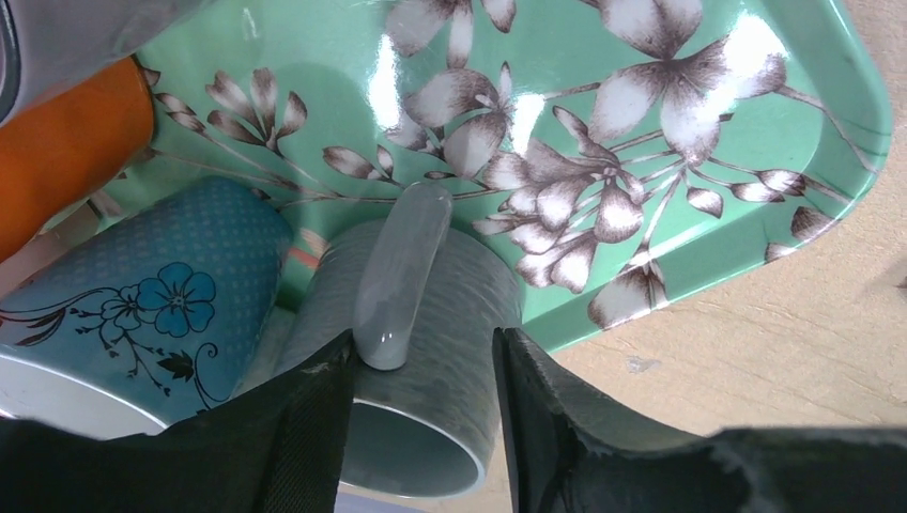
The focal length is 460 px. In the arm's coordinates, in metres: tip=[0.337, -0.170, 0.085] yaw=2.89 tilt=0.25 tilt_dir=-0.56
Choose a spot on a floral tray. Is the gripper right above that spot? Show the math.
Floral tray: at (650, 136)
Where the gripper would land: (477, 217)
Gap right in the image ≈ 0.058 m
Gap up in the image ≈ 0.044 m
Image right, in the arm's axes = (cos(yaw), sin(yaw)) = (cos(2.89), sin(2.89)) = (-0.969, 0.249)
Image up, in the arm's axes = (-sin(yaw), cos(yaw)) = (-0.249, -0.969)
Move = gap right · image right + gap up · image up = 0.058 · (-0.969, 0.249) + 0.044 · (-0.249, -0.969) = (-0.067, -0.028) m
Target = tip + move = (0.337, -0.170) + (-0.067, -0.028) = (0.270, -0.198) m
Distance to move = √((-0.067)² + (-0.028)²) = 0.073 m
Lined up (within 0.02 m)? 0.073 ≥ 0.02, so no
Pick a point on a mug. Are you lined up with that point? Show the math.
Mug: at (131, 325)
Where the gripper would land: (477, 217)
Gap right in the image ≈ -0.091 m
Gap up in the image ≈ 0.008 m (as if seen from straight overhead; perspective puts the point's pixel below the landing spot)
Image right, in the arm's axes = (cos(yaw), sin(yaw)) = (cos(2.89), sin(2.89)) = (-0.969, 0.249)
Image up, in the arm's axes = (-sin(yaw), cos(yaw)) = (-0.249, -0.969)
Move = gap right · image right + gap up · image up = -0.091 · (-0.969, 0.249) + 0.008 · (-0.249, -0.969) = (0.086, -0.030) m
Target = tip + move = (0.337, -0.170) + (0.086, -0.030) = (0.423, -0.200) m
Distance to move = √(0.086² + (-0.030)²) = 0.091 m
Lined up (within 0.02 m)? 0.091 ≥ 0.02, so no
